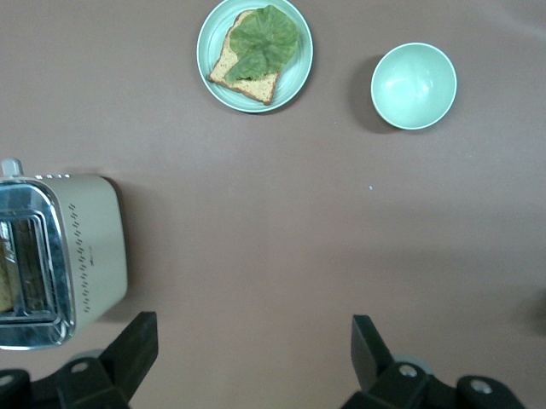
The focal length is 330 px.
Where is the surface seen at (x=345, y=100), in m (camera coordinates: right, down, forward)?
(0.124, -0.190, 0.584)

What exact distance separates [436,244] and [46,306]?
64.8 cm

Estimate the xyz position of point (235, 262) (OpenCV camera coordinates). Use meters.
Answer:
(-0.077, 0.104, 0.631)

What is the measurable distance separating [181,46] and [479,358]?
806 mm

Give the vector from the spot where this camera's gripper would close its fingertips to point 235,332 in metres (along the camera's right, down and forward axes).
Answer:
(-0.070, 0.183, 0.484)

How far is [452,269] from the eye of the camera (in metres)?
0.610

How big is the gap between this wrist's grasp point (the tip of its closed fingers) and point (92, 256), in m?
0.453

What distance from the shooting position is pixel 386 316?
627 millimetres

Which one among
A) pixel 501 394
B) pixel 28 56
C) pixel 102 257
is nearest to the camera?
pixel 501 394

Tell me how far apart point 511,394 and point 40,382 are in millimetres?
143

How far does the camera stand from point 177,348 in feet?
2.161

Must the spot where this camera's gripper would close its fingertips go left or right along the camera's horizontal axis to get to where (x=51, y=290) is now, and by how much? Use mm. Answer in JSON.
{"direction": "left", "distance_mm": 310}

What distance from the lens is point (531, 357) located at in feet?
2.040

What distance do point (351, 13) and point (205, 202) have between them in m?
0.422

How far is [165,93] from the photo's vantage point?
599mm

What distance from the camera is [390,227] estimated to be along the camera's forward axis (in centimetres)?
60.7

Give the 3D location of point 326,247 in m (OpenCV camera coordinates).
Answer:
(0.094, 0.074, 0.618)

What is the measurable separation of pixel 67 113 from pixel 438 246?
73.2cm

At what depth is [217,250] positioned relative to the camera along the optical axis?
0.630 m

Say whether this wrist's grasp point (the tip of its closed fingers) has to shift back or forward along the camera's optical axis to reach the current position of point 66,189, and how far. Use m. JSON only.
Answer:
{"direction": "forward", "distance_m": 0.325}

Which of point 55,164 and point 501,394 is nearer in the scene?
point 501,394

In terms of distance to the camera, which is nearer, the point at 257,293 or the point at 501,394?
the point at 501,394

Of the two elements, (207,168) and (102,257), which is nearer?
(102,257)

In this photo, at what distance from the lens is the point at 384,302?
0.625 m

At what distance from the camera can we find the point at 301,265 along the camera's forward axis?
624 millimetres

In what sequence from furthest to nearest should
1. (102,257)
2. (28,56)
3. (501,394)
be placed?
(28,56)
(102,257)
(501,394)

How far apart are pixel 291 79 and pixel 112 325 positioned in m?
0.588
